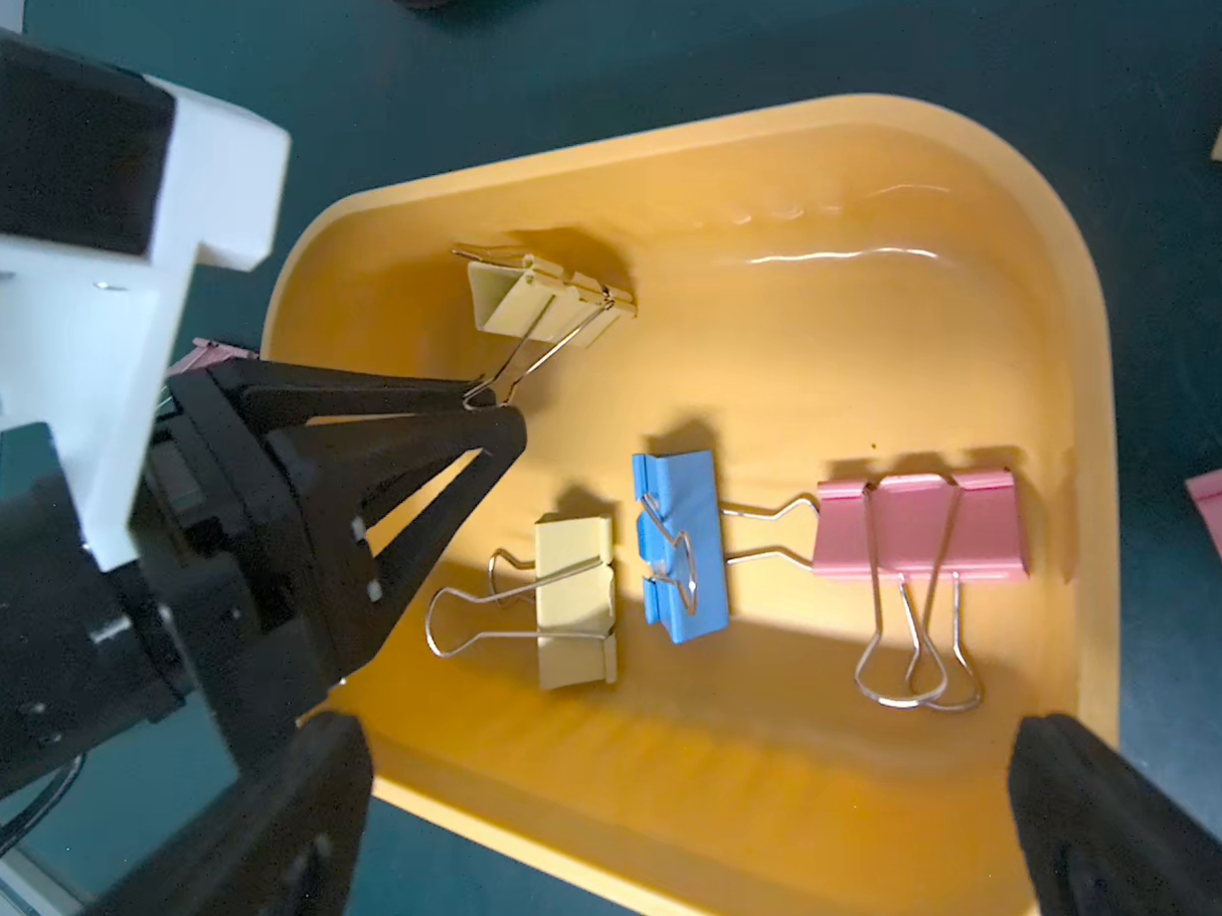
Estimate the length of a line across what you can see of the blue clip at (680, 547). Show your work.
Real size ≈ 2.7 cm
Edge pixels: (639, 551), (722, 543)
Apparent size = √((722 − 639)² + (551 − 543)²) = 83 px
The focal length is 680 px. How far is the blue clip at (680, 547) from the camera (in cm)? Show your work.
Distance from the camera = focal length × real size ÷ apparent size = 680 × 2.7 ÷ 83 = 22.1 cm
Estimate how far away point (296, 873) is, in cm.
8.0
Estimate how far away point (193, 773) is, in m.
0.36
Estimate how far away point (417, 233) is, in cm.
22.9
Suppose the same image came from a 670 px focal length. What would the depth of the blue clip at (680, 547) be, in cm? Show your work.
Distance from the camera = focal length × real size ÷ apparent size = 670 × 2.7 ÷ 83 = 21.8 cm
